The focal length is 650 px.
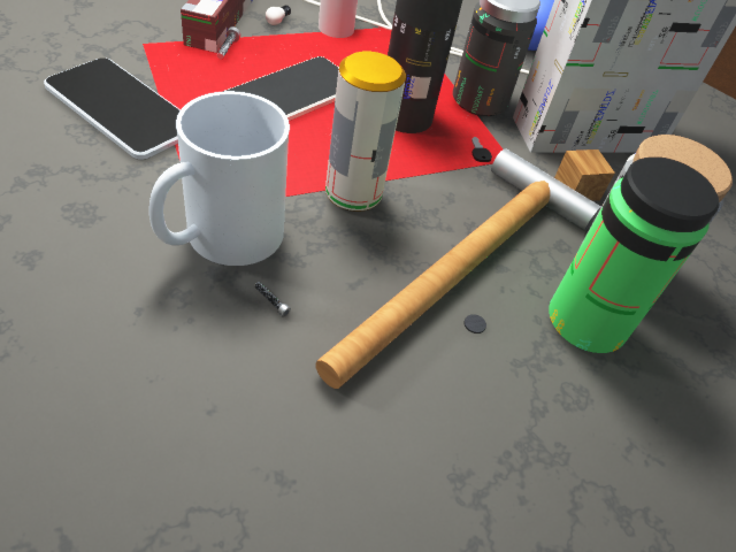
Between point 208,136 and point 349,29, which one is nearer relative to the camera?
point 208,136

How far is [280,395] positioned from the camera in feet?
1.515

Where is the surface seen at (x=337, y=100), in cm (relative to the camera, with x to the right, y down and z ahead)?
(-2.4, -14.0, 52.1)

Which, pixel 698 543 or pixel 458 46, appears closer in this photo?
pixel 698 543

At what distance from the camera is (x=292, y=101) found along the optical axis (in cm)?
67.7

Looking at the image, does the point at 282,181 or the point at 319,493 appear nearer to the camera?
the point at 319,493

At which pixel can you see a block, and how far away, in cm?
(585, 173), 62.0 cm

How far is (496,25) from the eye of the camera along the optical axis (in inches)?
25.16

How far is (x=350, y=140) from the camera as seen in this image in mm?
532

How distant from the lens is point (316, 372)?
18.82 inches

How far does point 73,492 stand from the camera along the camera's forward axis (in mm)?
400

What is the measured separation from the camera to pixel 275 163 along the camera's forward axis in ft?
1.556

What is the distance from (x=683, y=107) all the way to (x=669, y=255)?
1.064 feet

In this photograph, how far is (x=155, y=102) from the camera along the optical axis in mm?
645

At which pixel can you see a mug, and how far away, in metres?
(224, 185), 0.468 metres

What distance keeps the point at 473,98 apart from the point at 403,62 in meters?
0.111

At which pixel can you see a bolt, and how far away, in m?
(228, 43), 0.727 m

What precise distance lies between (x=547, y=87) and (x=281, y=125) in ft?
0.973

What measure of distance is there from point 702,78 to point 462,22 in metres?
0.326

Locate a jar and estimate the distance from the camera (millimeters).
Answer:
(495,54), 659 millimeters

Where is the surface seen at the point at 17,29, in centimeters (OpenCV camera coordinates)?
(-37.6, -26.5, 71.0)
